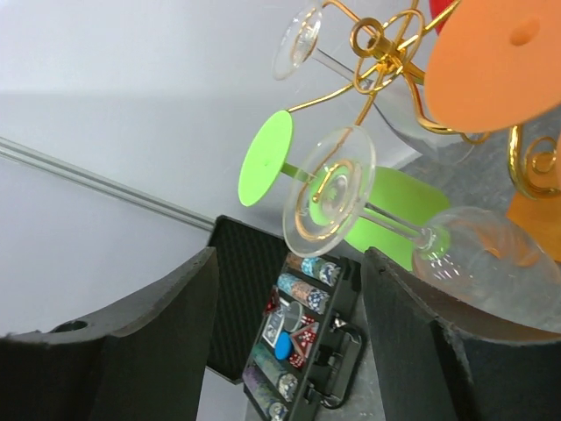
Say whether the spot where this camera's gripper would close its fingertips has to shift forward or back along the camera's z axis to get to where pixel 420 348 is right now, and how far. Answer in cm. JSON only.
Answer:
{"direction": "back", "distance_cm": 7.0}

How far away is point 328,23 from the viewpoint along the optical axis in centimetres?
51.1

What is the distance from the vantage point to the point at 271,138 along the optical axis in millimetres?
282

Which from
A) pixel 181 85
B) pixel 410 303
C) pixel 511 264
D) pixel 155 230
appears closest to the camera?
pixel 410 303

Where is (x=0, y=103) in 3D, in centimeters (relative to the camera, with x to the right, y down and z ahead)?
(-54.6, -20.8, 75.2)

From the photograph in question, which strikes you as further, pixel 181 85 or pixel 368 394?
pixel 181 85

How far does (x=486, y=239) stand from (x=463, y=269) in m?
0.02

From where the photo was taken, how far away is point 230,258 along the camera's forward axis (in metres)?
0.89

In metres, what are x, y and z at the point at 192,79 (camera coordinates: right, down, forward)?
(-0.146, -0.218, 0.635)

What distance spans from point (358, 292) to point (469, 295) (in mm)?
450

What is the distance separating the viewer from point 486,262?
208 mm

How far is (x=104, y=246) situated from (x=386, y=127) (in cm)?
68.7

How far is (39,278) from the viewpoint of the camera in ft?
2.67

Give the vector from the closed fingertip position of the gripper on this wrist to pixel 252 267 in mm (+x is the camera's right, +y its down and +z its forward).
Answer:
(-68, 114, 720)

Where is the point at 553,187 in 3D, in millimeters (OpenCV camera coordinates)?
(233, -20, 312)

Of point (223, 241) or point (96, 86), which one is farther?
point (223, 241)

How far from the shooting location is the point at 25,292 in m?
0.79

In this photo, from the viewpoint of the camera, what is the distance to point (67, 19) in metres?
0.57

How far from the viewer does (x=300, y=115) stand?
0.67 meters

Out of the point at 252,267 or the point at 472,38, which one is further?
the point at 252,267

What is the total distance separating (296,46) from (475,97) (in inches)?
8.62

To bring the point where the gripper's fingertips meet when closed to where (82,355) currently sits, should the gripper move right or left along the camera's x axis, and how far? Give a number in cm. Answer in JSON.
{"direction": "left", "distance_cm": 3.1}

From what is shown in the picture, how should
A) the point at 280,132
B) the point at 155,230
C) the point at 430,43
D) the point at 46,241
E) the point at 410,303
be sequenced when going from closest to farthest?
the point at 410,303 → the point at 280,132 → the point at 430,43 → the point at 46,241 → the point at 155,230

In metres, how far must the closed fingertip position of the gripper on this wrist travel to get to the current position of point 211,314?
0.04

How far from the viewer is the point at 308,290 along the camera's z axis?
693 mm

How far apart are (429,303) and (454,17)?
4.77 inches

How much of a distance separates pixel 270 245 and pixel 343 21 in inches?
19.69
